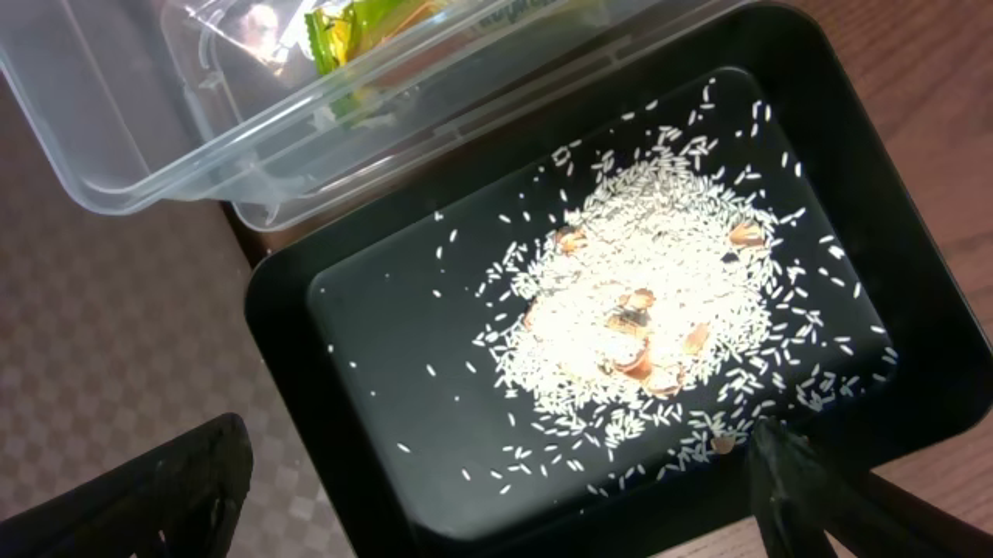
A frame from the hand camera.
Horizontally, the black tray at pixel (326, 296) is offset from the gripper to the left.
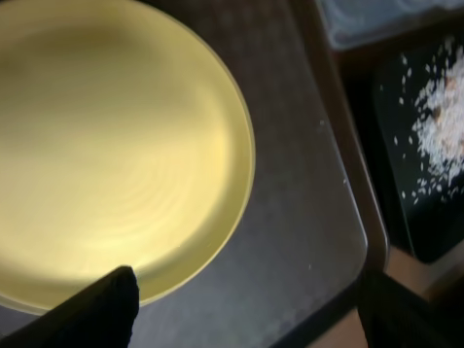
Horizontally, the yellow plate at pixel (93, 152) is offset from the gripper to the left.
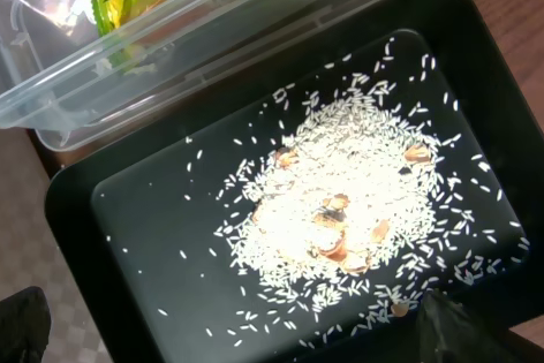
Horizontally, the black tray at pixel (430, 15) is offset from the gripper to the right.
